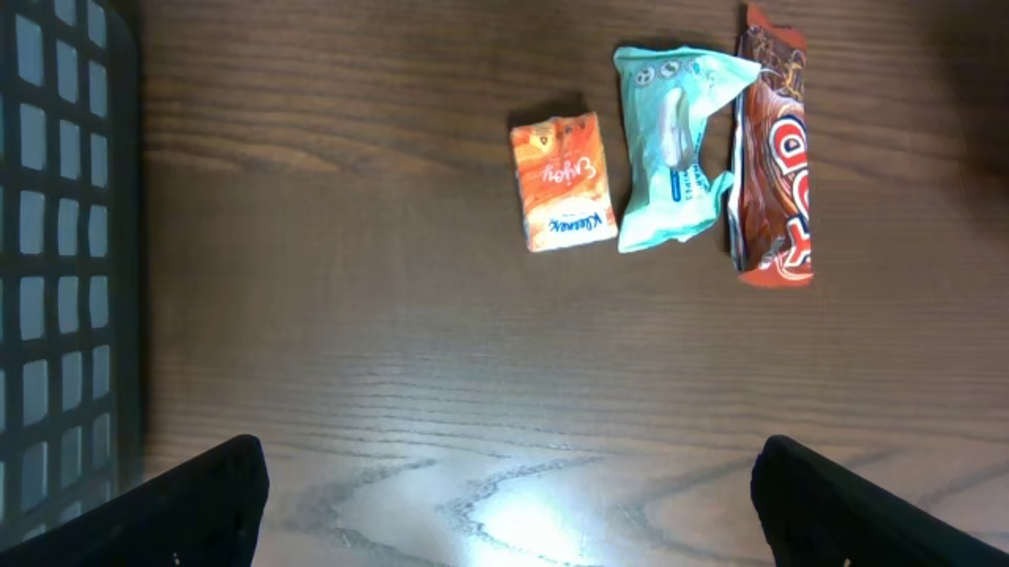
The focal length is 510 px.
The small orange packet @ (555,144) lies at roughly 0.295 meters from the camera.
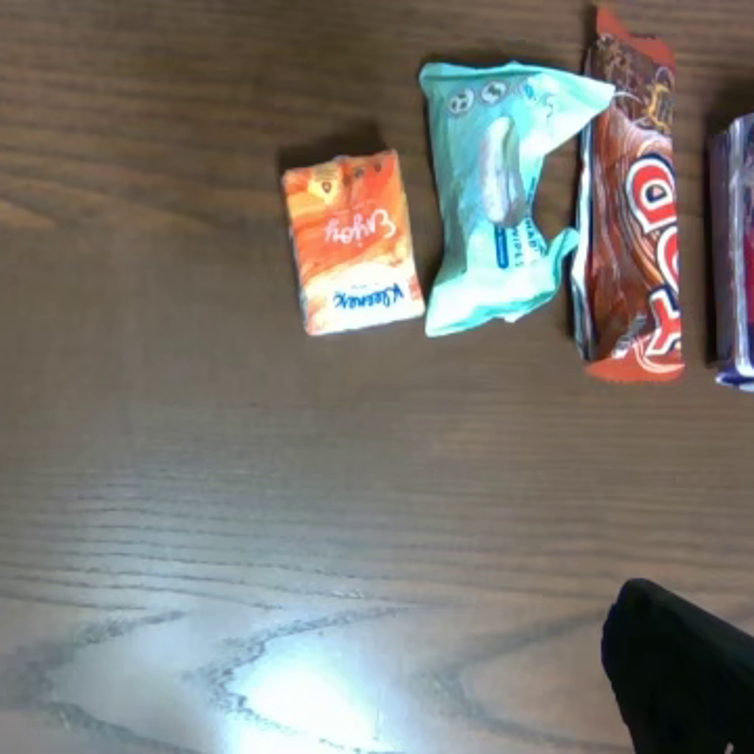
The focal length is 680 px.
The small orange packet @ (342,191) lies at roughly 0.295 meters from the camera.
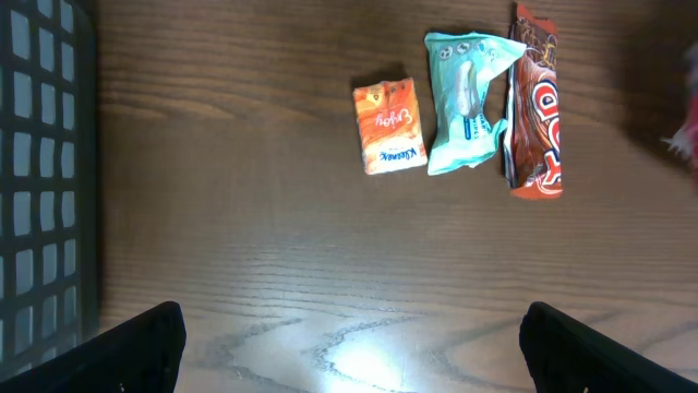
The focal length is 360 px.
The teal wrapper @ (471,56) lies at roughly 0.284 meters from the camera.
